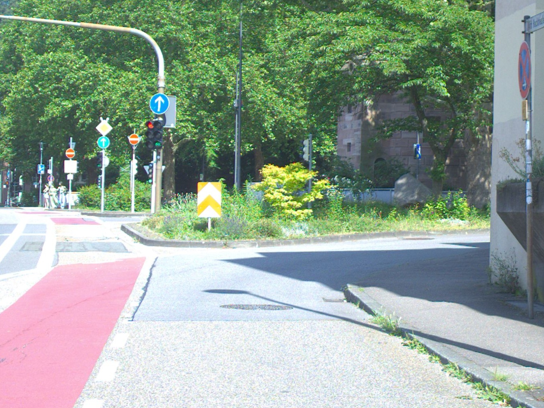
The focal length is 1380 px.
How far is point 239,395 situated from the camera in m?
9.65

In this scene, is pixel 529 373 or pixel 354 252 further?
pixel 354 252

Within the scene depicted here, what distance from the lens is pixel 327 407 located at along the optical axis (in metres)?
9.13

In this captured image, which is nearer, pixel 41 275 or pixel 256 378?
pixel 256 378

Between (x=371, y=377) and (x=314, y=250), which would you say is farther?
(x=314, y=250)

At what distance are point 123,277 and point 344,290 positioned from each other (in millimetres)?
3603

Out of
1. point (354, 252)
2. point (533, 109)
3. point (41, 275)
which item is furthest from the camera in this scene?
point (354, 252)

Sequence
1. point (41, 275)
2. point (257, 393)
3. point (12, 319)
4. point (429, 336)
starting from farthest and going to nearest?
point (41, 275) > point (12, 319) > point (429, 336) > point (257, 393)

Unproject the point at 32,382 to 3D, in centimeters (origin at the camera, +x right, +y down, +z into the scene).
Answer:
(-175, 130, 1013)

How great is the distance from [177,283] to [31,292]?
8.58ft

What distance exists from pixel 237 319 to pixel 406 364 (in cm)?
363

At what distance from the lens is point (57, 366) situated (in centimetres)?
1103

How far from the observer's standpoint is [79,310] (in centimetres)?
1556

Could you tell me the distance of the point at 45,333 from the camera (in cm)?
1339

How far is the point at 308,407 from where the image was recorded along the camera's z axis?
9121 mm

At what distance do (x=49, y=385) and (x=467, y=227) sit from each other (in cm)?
2523

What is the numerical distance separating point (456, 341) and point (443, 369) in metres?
1.32

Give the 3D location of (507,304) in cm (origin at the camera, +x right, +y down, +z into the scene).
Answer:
(264, 113, 1551)

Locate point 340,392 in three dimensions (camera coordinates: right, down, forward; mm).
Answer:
(488, 1342, 9916)

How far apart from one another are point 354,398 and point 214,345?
9.67ft

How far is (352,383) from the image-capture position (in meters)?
10.3

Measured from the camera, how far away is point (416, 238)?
3252 cm

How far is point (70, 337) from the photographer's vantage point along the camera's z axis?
13.1 metres
